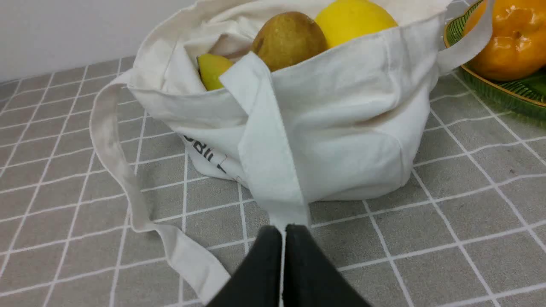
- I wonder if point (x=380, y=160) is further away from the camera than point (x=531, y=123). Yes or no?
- no
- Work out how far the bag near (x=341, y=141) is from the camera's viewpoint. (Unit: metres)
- 0.233 meters
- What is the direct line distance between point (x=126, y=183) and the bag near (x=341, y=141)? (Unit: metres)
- 0.172 meters
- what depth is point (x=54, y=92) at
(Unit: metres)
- 0.493 meters
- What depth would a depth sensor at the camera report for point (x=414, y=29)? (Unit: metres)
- 0.230 meters
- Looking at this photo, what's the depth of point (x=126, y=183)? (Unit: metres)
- 0.300 meters
